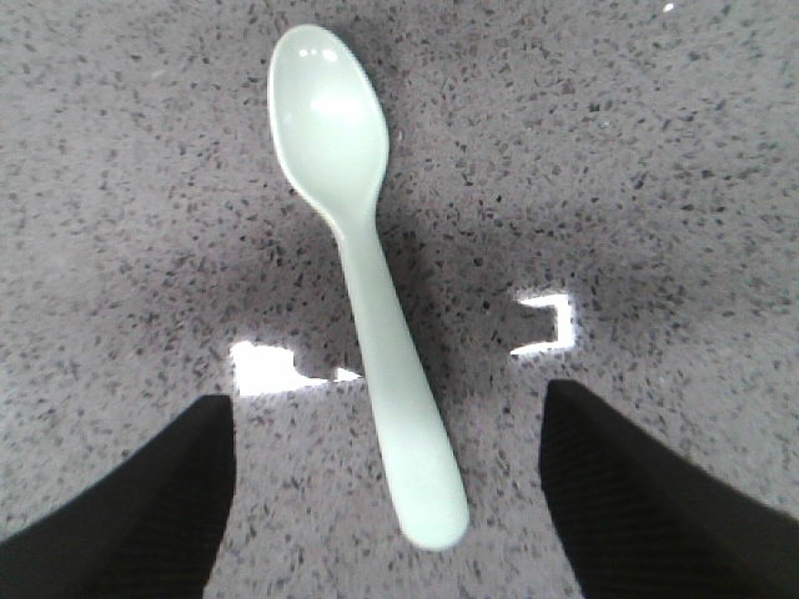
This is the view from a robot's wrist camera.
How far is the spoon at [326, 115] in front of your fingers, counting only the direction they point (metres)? 0.073 m
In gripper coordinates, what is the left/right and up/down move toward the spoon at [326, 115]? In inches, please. left: 0.6 in and up: 2.0 in
